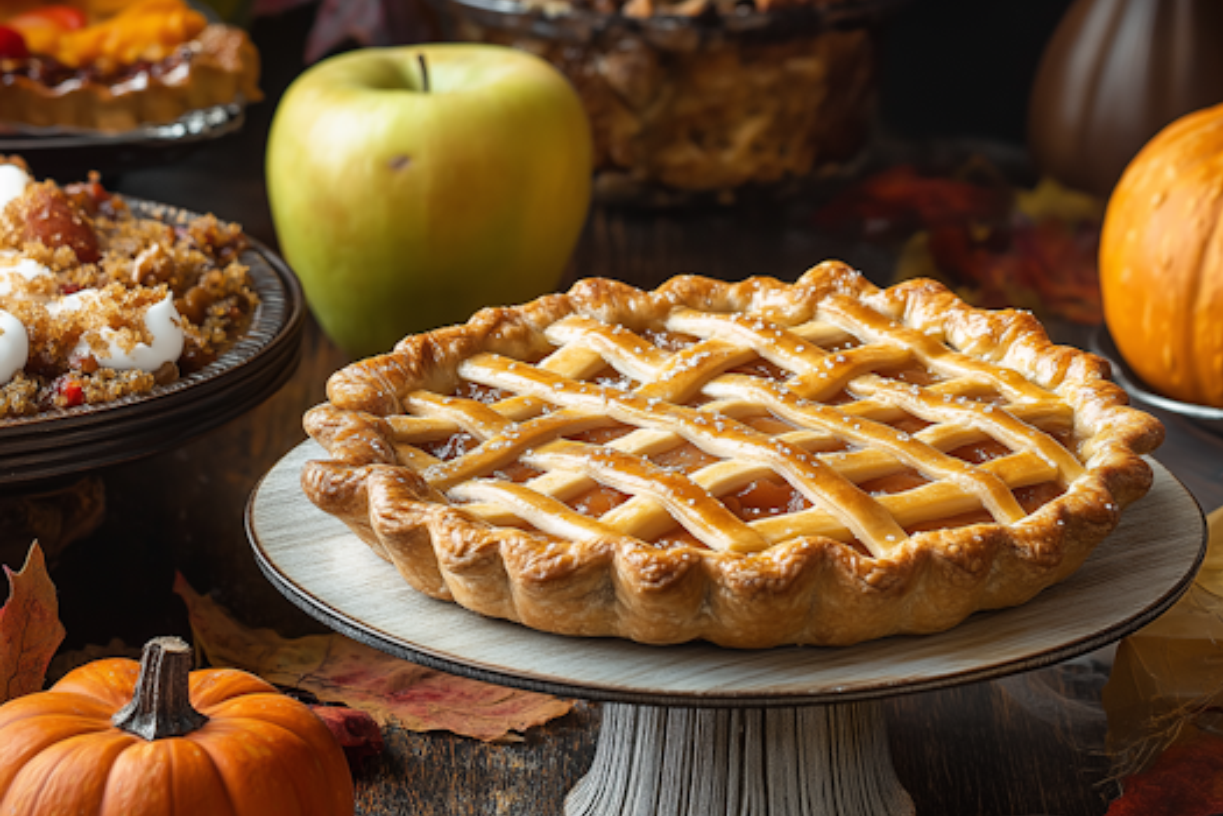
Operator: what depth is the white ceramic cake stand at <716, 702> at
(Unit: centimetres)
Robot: It's 75 centimetres away.
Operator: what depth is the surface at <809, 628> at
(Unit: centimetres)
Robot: It's 77 centimetres away.
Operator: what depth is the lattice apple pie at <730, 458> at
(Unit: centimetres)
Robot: It's 82 centimetres away.
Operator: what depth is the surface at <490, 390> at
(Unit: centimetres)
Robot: It's 86 centimetres away.
